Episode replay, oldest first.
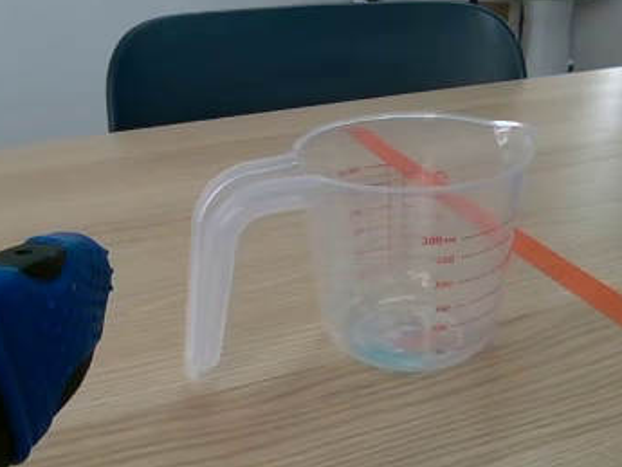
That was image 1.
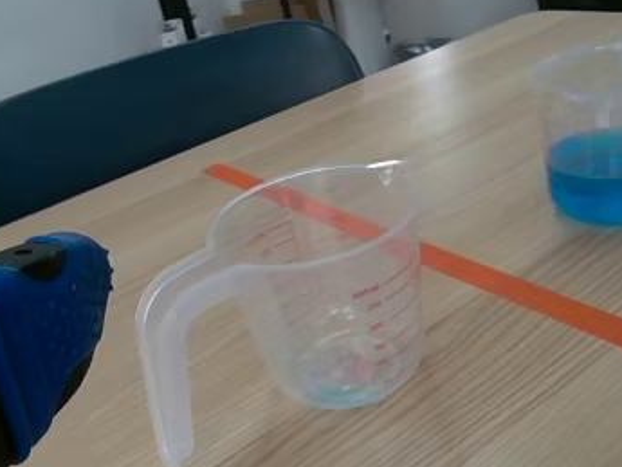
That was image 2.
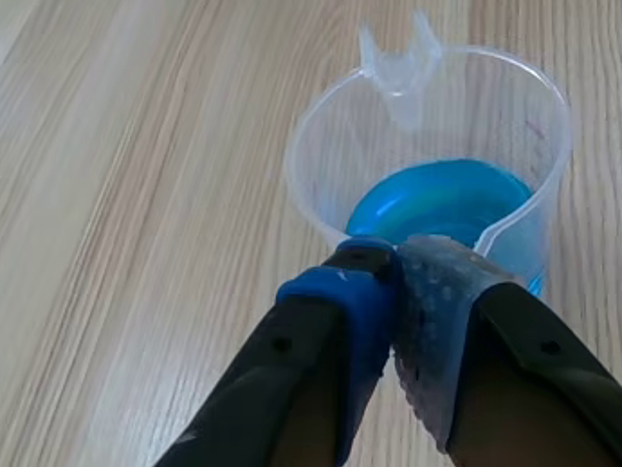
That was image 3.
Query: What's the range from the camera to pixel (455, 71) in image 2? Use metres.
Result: Approximately 0.764 m
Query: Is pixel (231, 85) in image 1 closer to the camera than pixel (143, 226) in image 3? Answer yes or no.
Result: No
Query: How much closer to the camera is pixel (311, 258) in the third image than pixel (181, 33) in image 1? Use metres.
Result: 0.389 m
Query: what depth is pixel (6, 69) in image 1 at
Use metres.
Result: Approximately 1.553 m
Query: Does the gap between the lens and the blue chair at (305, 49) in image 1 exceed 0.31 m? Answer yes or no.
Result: Yes
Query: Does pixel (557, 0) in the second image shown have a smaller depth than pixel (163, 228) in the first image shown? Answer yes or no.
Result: No
